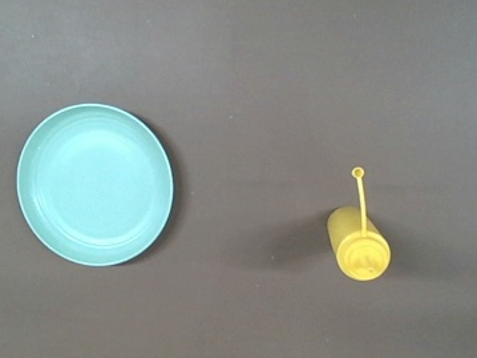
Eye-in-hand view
Compared to 0.08 m, is the mint-green plate wider? Answer: Yes.
i need the depth for the yellow squeeze bottle
(in metres) Just the number. Answer: 0.458
I'm wondering how far the yellow squeeze bottle at column 363, row 252 is from the mint-green plate at column 93, row 177. (in metres) Just the number. Answer: 0.344
